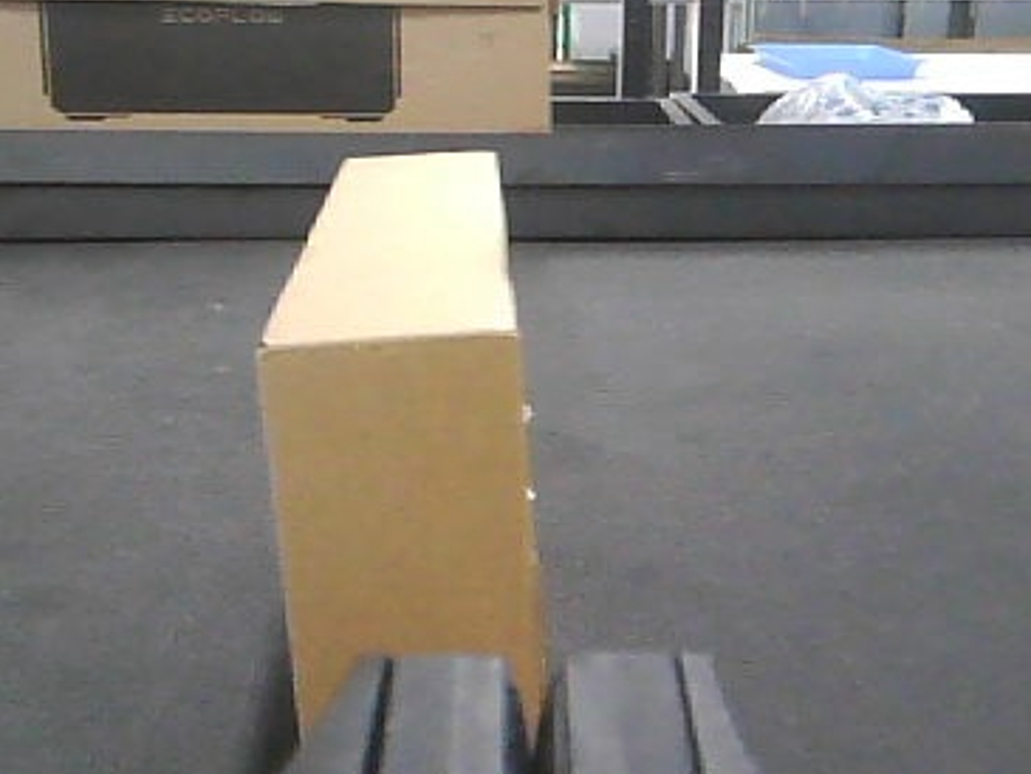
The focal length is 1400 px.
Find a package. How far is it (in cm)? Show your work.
Position in the image: (405, 456)
Endpoints: (270, 451), (527, 432)
Size in pixels = √((527 - 270)² + (451 - 432)²) = 258 px
Physical size ≈ 5.3 cm
Depth = focal length · physical size / size in pixels = 1400 · 5.3 / 258 = 28.8 cm
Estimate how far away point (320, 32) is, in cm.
98.3
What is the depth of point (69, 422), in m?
0.647
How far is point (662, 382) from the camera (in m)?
0.717
